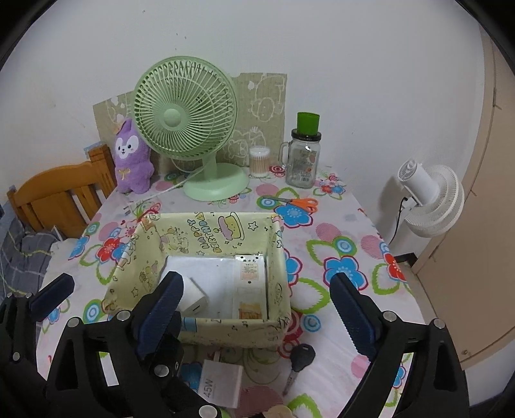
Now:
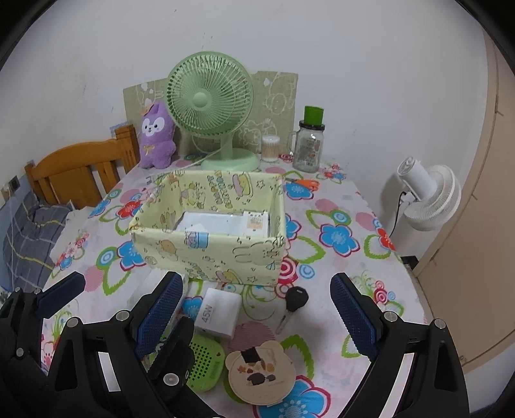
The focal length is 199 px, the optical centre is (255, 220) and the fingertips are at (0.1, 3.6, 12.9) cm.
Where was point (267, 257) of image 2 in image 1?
[269, 334]
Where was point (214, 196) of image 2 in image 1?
[199, 241]
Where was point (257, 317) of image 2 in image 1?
[262, 381]
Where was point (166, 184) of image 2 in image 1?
[141, 234]
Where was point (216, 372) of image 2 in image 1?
out of view
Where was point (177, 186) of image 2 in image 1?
[155, 231]
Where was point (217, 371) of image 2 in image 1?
out of view
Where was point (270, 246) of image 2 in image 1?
[272, 329]
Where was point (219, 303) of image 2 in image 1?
[220, 378]
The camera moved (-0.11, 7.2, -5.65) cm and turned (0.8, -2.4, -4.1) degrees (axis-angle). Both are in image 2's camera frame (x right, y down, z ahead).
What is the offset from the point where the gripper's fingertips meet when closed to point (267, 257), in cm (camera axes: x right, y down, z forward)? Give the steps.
In image 1: (269, 334)
Lens distortion: too large to triangulate
Depth: about 22.2 cm
Right of the camera = (x - centre x) * depth / focal length = (267 - 255) * 22.2 / 199 = 1.3 cm
Down from the camera = (y - centre y) * depth / focal length = (257 - 220) * 22.2 / 199 = 4.1 cm
From the fingertips = (right, down, depth) - fingertips = (1.3, 4.1, 22.2) - (0.1, 3.6, 12.9) = (1.2, 0.5, 9.3) cm
Between the fingers? no
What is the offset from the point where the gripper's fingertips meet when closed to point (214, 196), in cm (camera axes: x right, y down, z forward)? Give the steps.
In image 1: (199, 241)
Lens distortion: small
With the camera's turn undone = (199, 241) rotated by (-0.8, 2.4, 4.1) degrees = (206, 240)
Shift in y = 240 - 196 = 44 px
Pixels from centre = 240 - 220 = 20 px
Depth = (focal length * move down - pixels from centre * move ahead) / shift = (199 * 7.2 - 20 * (-5.65)) / 44 = (1432.8 - (-113)) / 44 = 1545.8 / 44 = 35.1 cm
Right of the camera: about -7.4 cm
Down from the camera: about -4.3 cm
From the fingertips = (right, down, depth) - fingertips = (-7.4, -4.3, 35.1) - (0.1, 3.6, 12.9) = (-7.5, -7.9, 22.2) cm
Between the fingers? no
